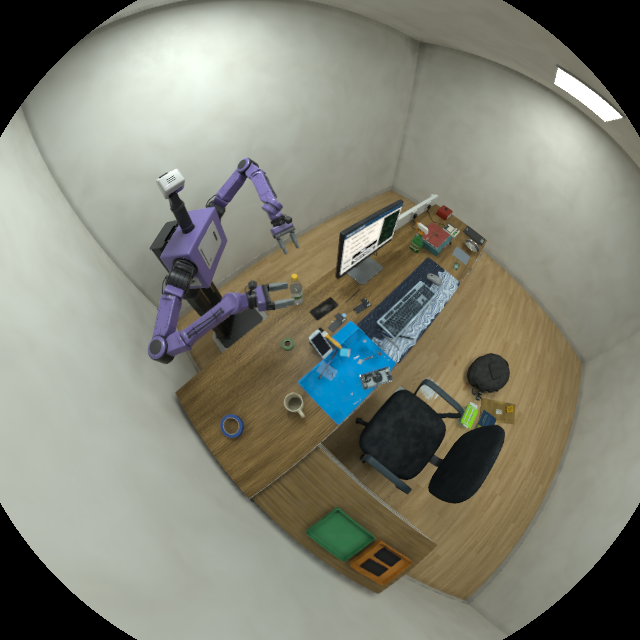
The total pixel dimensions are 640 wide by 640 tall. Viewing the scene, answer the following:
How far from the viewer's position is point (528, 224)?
1748mm

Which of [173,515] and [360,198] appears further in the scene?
[360,198]

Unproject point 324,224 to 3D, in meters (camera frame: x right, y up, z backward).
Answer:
(0.057, 1.220, -2.659)

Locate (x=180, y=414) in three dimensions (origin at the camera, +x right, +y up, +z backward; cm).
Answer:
(-69.7, -47.2, -88.8)

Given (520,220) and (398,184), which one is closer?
(520,220)

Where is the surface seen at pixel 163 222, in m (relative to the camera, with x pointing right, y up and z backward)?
(-1.166, 0.727, -1.256)

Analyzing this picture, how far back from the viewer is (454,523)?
1098 mm

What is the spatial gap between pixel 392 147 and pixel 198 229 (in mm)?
3017

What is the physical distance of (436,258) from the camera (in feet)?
4.649

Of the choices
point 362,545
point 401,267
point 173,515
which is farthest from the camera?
point 401,267

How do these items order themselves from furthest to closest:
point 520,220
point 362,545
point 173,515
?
point 520,220 > point 362,545 > point 173,515

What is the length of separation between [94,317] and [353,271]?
140.6 cm

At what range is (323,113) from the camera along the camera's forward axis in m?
1.417

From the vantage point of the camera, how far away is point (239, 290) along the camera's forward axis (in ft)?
7.126

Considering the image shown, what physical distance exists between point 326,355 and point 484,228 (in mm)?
3014

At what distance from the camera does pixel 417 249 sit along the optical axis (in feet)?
4.569

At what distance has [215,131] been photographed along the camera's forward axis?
1024mm

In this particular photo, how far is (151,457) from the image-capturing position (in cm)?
46.7

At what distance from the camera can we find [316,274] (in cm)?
226.7

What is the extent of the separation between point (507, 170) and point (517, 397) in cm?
264.3

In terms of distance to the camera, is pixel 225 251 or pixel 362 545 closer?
pixel 362 545

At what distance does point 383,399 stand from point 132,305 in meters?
2.019

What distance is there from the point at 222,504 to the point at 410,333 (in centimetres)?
120.6
